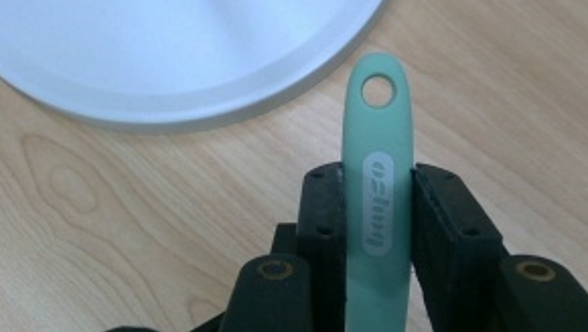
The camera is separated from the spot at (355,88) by 9 cm.
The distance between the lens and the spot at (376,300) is 10 cm.
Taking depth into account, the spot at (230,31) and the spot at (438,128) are 9 cm apart.
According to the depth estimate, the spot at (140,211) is 18 cm from the camera.
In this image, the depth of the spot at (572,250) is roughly 16 cm.
